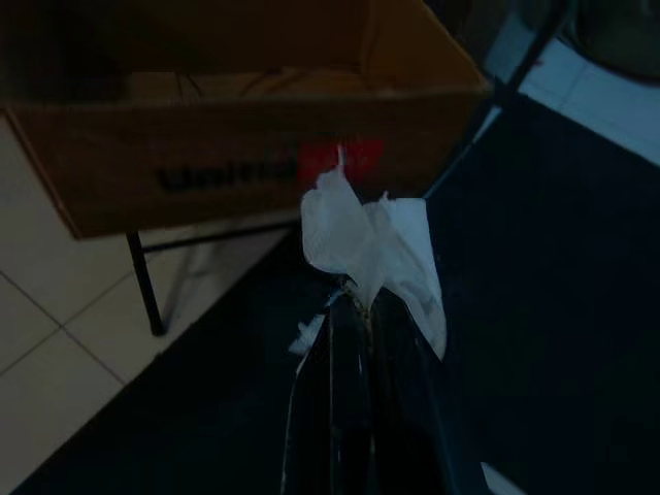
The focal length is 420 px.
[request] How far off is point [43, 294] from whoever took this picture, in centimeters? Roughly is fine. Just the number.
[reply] 79
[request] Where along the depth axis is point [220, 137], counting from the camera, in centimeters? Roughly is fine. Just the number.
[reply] 36
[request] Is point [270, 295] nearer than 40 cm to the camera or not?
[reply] no
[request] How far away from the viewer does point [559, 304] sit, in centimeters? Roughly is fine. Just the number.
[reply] 90
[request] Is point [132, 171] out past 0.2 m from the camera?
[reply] yes
